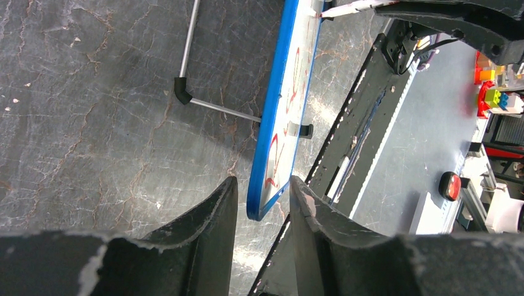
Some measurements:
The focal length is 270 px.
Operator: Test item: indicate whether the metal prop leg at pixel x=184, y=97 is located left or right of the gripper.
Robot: Left.
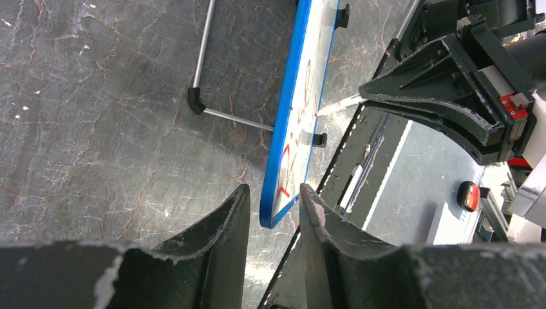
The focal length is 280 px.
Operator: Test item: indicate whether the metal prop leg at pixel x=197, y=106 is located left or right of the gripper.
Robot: Left.
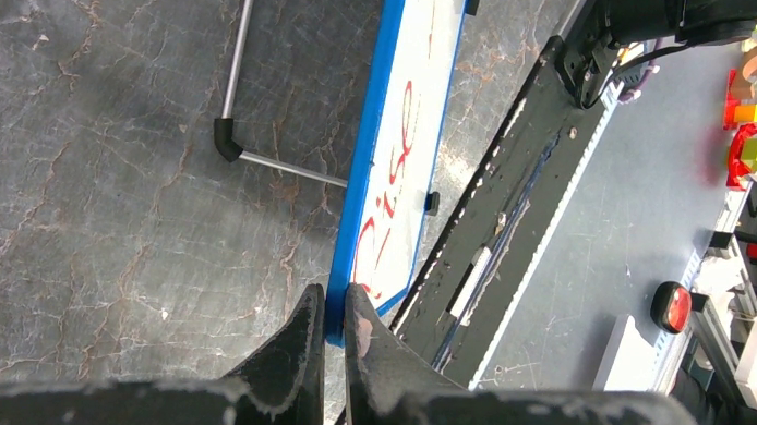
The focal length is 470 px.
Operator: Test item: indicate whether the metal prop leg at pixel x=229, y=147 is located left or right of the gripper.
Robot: Left.
